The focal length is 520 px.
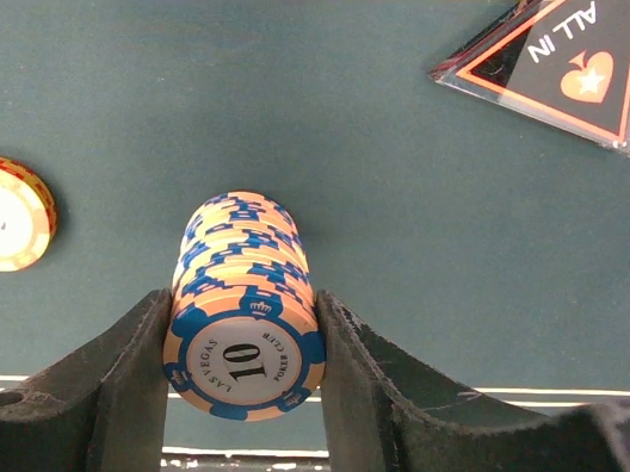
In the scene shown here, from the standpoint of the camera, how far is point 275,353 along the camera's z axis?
122mm

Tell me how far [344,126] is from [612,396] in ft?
0.554

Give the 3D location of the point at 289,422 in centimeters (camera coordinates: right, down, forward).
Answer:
(-1.2, 8.3, 22.9)

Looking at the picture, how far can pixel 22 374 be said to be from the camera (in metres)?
0.206

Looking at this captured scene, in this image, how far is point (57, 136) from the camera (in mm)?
162

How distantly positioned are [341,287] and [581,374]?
111mm

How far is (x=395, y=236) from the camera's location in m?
0.190

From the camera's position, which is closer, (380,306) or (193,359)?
(193,359)

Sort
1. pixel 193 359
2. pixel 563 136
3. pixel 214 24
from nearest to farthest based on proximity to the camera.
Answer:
pixel 193 359
pixel 214 24
pixel 563 136

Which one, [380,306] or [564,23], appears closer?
[564,23]

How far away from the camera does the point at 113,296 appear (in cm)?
19.1

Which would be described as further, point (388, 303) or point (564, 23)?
point (388, 303)

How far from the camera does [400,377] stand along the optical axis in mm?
90

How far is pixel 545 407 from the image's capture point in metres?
0.234

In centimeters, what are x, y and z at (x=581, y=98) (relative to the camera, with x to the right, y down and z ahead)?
(7.9, -4.1, 16.5)

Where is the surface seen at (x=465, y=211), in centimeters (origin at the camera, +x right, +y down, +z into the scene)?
(5.2, -0.8, 18.8)

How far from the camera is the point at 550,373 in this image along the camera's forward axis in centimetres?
22.6

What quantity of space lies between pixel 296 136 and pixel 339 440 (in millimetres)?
95

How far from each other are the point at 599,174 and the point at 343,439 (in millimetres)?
132

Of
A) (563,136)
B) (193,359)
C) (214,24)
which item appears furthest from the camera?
(563,136)

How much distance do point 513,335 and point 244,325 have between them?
137mm

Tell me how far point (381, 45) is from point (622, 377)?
17.3 cm

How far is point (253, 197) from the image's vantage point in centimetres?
17.1
